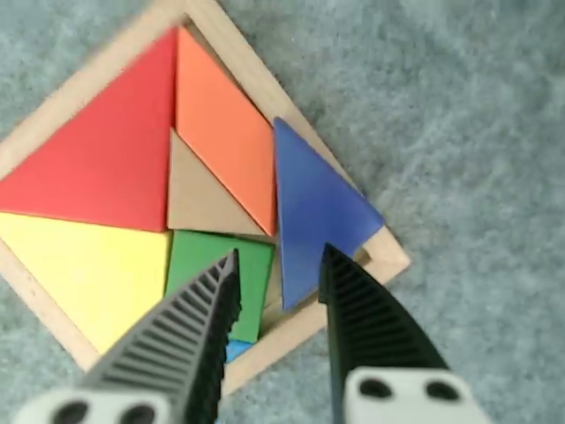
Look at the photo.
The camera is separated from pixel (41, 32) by thirteen centimetres.
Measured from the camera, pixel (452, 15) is thirteen centimetres away.
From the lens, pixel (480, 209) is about fourteen centimetres away.
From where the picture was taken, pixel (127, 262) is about fourteen centimetres away.
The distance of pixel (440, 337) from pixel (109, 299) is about twelve centimetres.
